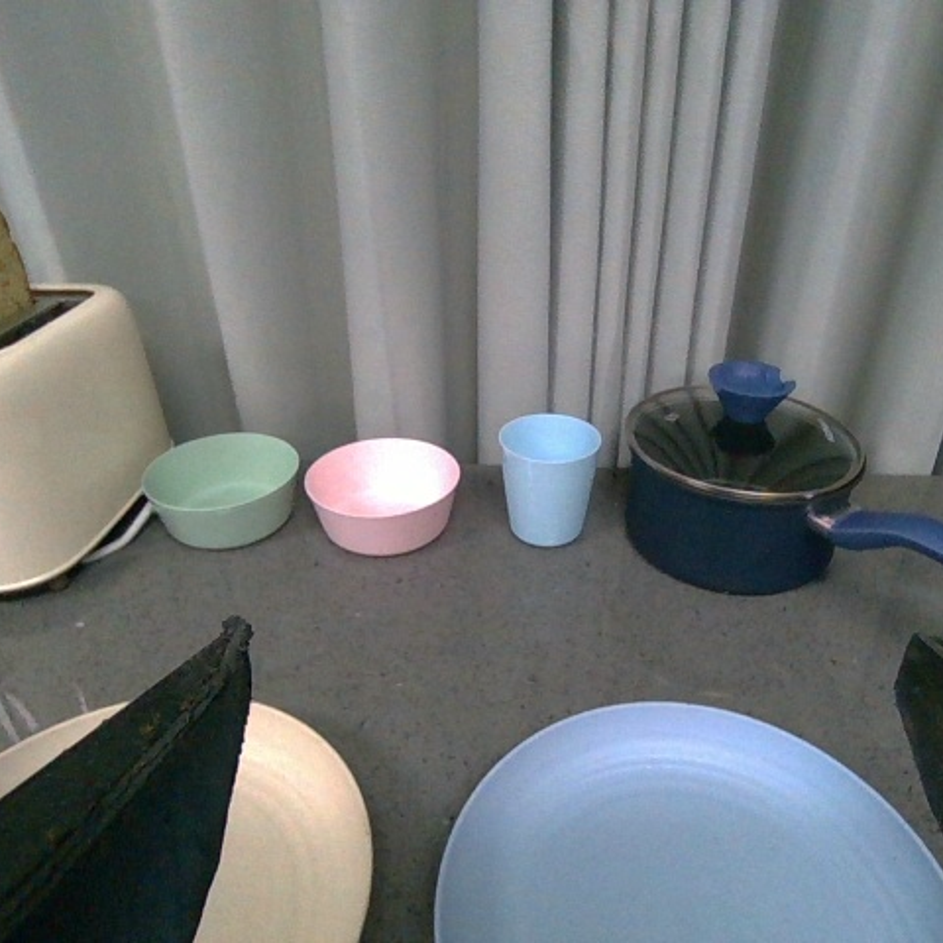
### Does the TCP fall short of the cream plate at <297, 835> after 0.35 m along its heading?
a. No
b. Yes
a

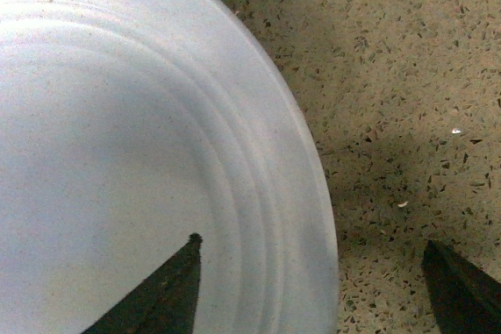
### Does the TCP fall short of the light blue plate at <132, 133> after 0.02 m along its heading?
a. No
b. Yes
b

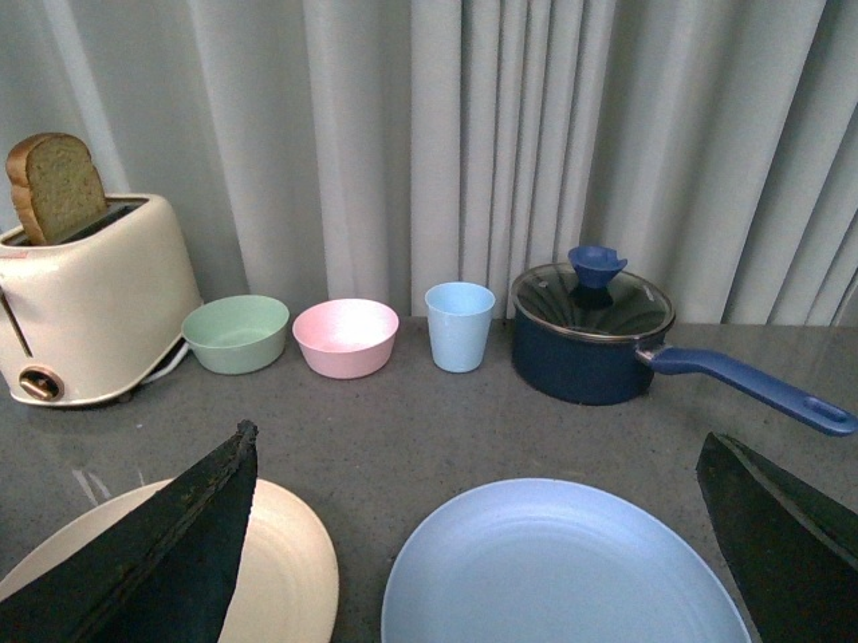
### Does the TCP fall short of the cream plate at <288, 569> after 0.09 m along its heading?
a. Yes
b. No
a

